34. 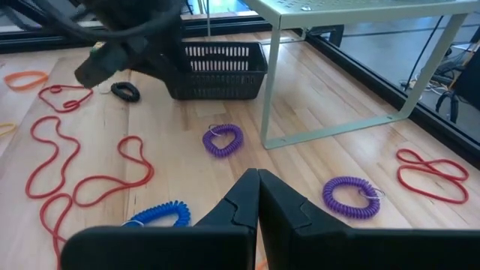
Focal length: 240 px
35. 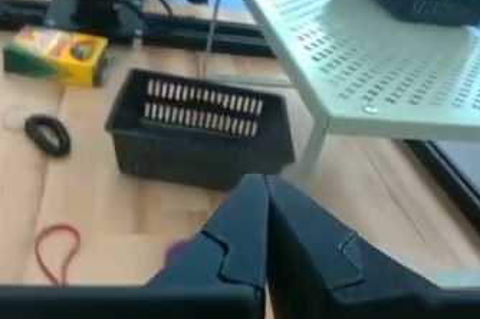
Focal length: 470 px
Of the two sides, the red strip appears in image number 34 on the right.
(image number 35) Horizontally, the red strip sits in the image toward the left.
